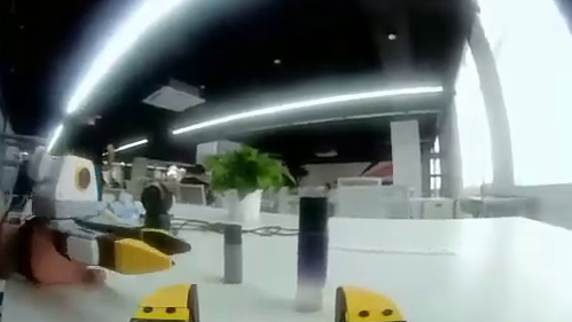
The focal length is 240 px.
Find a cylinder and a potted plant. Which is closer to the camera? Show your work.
Cylinder: pixel (314, 207), depth ≈ 23.2 cm
Potted plant: pixel (243, 171), depth ≈ 93.6 cm
Comparison: 23.2 < 93.6
Closer: cylinder
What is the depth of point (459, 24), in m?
1.806
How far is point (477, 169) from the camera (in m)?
2.246
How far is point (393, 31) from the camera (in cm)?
223.8
